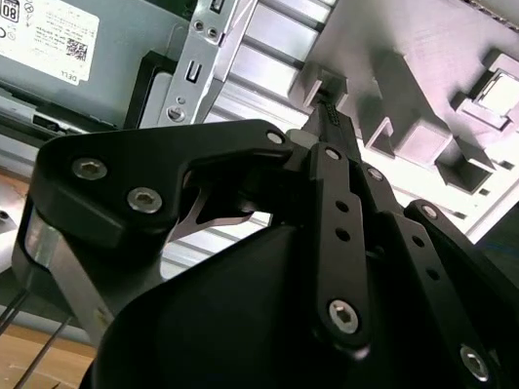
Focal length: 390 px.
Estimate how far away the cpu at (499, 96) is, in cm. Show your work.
True span: about 3.3 cm
Edges: (492, 110), (511, 77)
Span in the image = sqrt((511 - 492)^2 + (110 - 77)^2) = 38 px
Depth = focal length * true span / span in the image = 390 * 3.3 / 38 = 33.9 cm
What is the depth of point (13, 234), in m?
0.44
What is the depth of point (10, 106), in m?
0.21
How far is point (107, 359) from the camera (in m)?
0.05
